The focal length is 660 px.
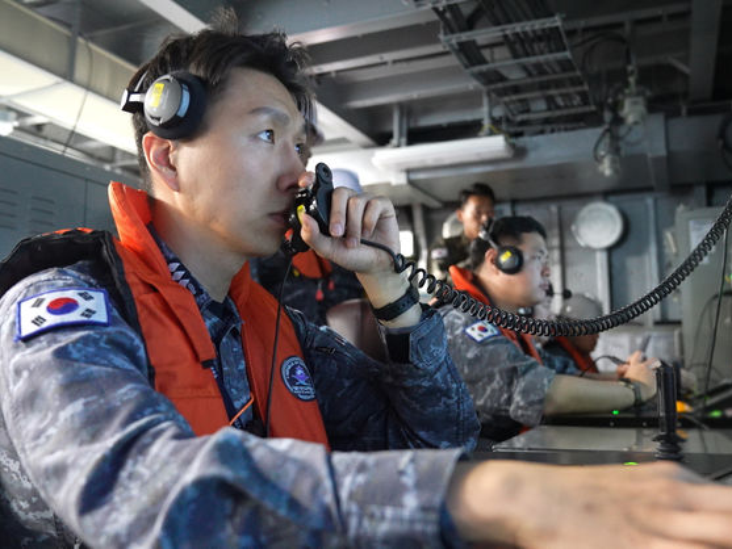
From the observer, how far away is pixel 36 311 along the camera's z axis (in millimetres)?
731

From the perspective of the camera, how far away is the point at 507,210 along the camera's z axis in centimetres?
614

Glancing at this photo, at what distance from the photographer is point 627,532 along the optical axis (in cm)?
43

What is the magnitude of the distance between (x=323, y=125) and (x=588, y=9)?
78.0 inches

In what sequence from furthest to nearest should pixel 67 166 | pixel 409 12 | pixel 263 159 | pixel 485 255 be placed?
1. pixel 409 12
2. pixel 485 255
3. pixel 67 166
4. pixel 263 159

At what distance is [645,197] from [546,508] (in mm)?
5793

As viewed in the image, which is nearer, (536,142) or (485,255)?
(485,255)

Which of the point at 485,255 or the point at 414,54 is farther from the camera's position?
the point at 414,54

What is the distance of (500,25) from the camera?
3264 millimetres

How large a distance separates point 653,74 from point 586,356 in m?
2.63

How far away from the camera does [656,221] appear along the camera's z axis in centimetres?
563

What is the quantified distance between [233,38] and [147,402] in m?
0.79

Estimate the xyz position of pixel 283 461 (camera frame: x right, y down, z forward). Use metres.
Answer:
(-0.06, 0.14, 0.51)

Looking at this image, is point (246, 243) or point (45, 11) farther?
point (45, 11)

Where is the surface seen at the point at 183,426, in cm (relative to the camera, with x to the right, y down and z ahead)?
(-17, 14, 61)

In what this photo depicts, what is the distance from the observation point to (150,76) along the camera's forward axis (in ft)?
3.96

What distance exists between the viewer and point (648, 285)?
18.7ft

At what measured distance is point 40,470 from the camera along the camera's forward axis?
59cm

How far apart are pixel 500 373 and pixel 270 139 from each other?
4.05ft

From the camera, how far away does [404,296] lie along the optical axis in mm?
1153

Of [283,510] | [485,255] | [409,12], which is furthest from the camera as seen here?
[409,12]

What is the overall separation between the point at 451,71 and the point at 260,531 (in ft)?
14.0

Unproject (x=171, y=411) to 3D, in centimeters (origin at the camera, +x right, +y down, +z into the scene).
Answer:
(-18, 13, 64)
